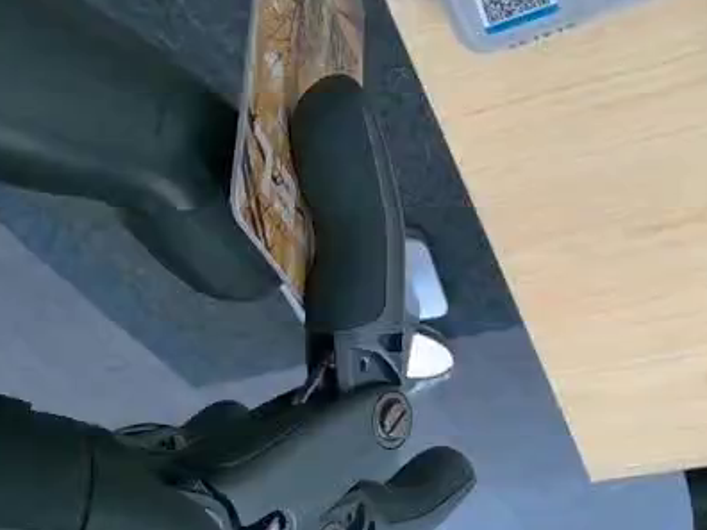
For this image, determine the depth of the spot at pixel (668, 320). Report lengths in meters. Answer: About 0.436 m.
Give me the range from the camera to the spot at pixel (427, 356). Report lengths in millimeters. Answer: About 1985 mm.
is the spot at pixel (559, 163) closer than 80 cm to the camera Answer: Yep.
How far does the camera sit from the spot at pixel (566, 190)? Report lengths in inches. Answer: About 13.7 in.
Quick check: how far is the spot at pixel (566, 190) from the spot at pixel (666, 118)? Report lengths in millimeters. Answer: About 52 mm.
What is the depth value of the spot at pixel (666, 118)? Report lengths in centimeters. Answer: About 31.6 cm.
